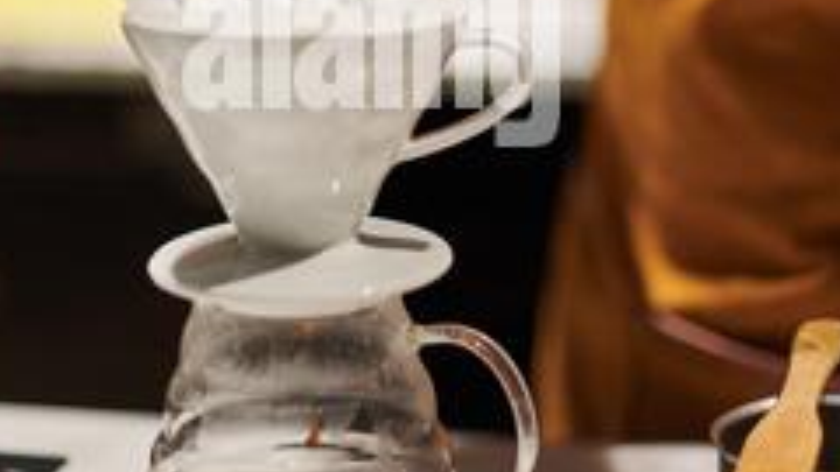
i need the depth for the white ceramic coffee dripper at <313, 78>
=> 1.06 m
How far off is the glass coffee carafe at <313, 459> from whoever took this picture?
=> 1.12 m
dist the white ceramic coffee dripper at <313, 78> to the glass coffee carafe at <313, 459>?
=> 0.14 m
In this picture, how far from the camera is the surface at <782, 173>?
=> 1.54 m
